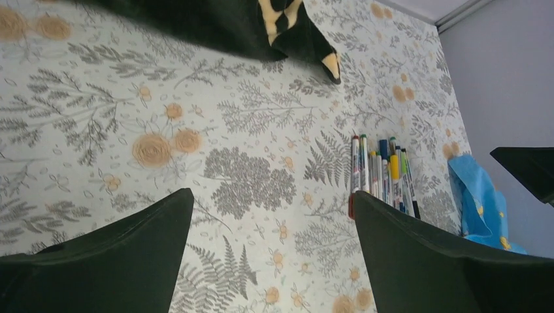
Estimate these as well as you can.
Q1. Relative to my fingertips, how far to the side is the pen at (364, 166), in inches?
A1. From here, 5.7 in to the right.

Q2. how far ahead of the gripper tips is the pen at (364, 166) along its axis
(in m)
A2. 0.212 m in the pointing direction.

